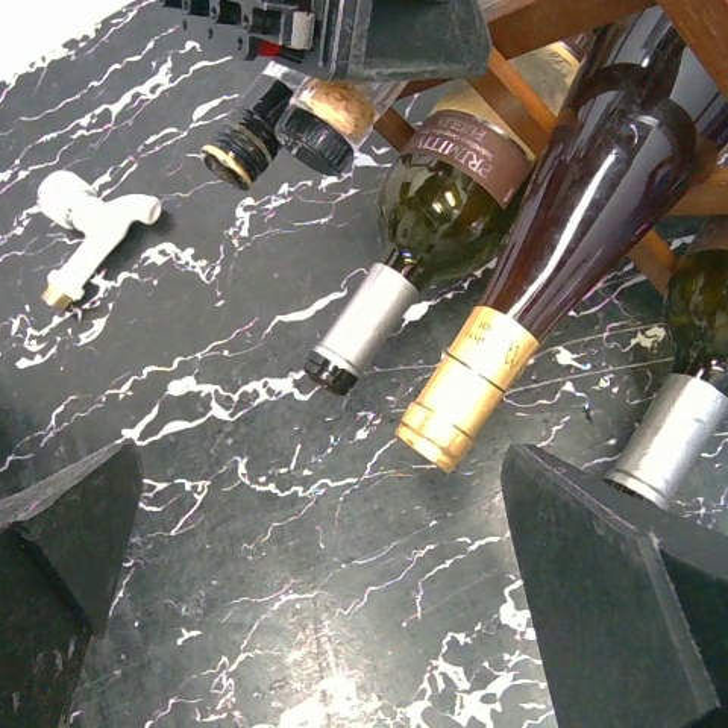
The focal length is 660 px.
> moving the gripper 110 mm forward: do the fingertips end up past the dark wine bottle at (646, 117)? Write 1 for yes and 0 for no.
0
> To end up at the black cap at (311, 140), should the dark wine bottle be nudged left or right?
left
